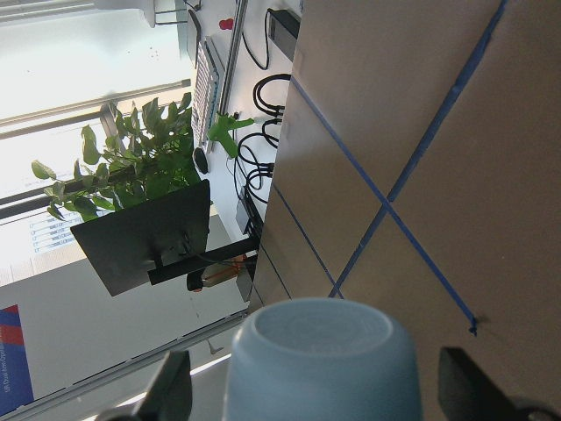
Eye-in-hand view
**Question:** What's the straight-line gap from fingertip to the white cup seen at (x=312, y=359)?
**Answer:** 33 mm in a straight line.

